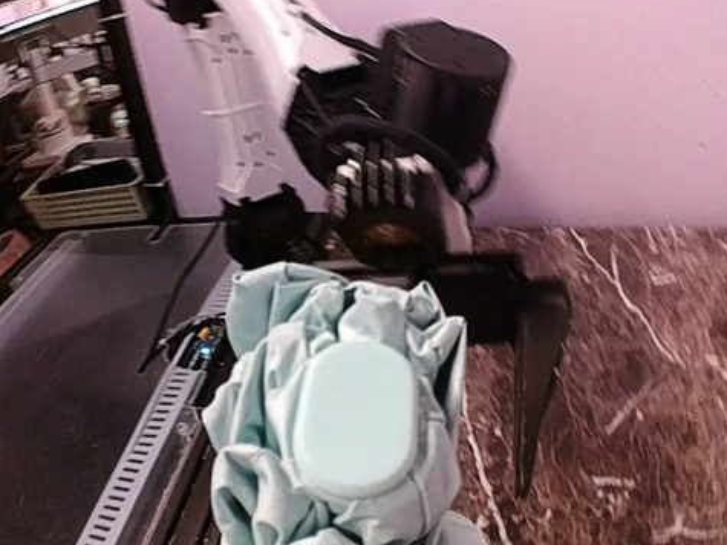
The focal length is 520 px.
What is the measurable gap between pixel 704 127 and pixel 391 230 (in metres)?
0.734

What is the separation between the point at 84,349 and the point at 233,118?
1.124 ft

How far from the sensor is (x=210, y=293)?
0.662 m

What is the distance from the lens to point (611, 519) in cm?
35.2

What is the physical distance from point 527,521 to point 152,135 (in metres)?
0.738

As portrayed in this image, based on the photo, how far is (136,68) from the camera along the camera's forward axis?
2.310 feet

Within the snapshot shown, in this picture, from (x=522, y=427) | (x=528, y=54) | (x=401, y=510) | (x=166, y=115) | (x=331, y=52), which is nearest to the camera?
(x=401, y=510)

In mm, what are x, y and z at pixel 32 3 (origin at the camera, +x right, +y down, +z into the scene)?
(-2569, -2144, 3185)

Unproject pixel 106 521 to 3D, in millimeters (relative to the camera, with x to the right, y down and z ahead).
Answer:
(-220, 216, 380)

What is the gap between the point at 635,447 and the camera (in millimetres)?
404

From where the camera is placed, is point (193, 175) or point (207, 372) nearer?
point (207, 372)

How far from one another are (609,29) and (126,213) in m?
0.815

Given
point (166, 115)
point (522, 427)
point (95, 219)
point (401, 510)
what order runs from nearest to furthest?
point (401, 510)
point (522, 427)
point (166, 115)
point (95, 219)

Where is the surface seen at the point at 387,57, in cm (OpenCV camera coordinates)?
(1.3, -10.9, 25.1)

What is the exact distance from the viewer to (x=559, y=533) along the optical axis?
351mm

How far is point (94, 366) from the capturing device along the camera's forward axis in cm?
55.5

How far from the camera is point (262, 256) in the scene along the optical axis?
1.860 feet

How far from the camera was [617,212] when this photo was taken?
2.472ft

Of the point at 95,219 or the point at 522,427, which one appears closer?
the point at 522,427

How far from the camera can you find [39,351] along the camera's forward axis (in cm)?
58.5

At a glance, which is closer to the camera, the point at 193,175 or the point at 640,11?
the point at 640,11

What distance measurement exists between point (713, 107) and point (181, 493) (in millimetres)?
841

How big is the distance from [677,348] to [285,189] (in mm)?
459
